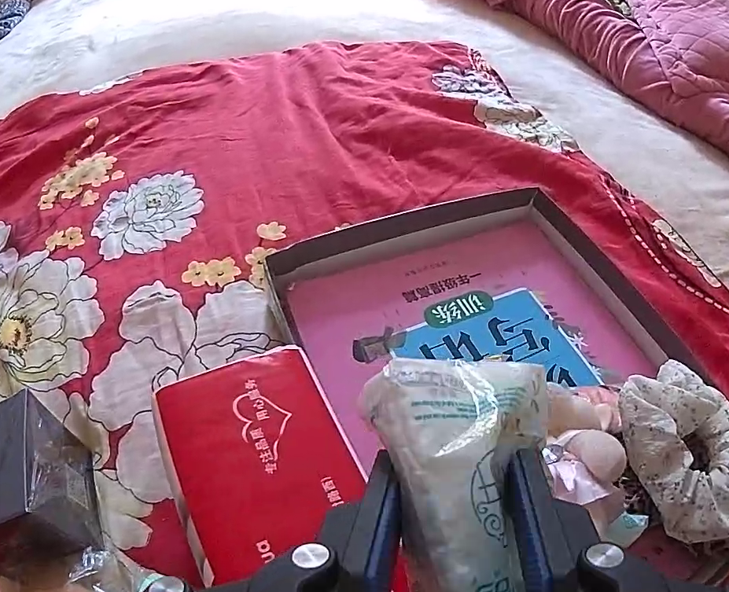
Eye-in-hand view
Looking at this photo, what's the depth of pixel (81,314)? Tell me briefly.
Roughly 315 millimetres.

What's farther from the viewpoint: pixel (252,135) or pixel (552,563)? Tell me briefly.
Pixel (252,135) is further away.

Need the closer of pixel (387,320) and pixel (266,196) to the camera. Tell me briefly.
That would be pixel (387,320).

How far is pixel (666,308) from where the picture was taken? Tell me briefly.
Pixel (666,308) sits about 325 millimetres away.

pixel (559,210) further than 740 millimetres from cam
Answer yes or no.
no

